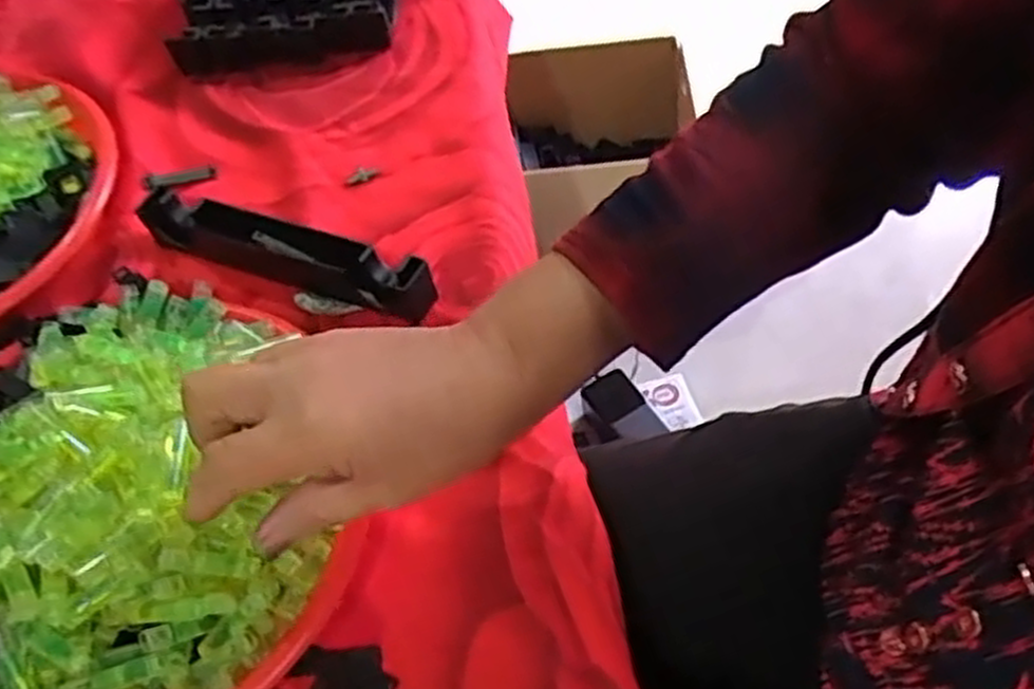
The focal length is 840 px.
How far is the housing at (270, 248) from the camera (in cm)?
48.5
